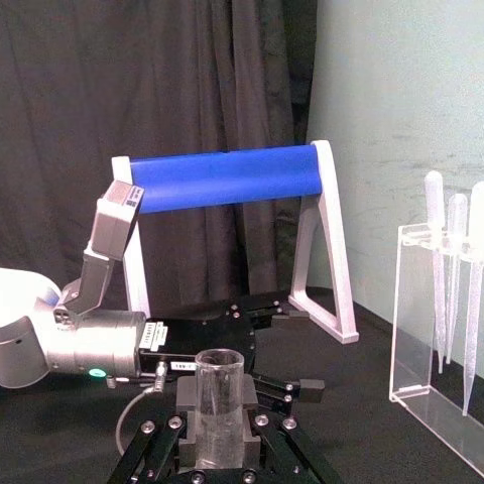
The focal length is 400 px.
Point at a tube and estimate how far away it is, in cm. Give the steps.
Location: (218, 388)
Edges: (195, 409), (243, 409)
Size in pixels = 243 - 195 = 48 px
Real size ≈ 1.8 cm
Distance = focal length * real size / size in pixels = 400 * 1.8 / 48 = 15.0 cm
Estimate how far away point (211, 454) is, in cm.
14.1
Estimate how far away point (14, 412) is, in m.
0.458
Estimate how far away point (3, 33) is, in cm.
108.5
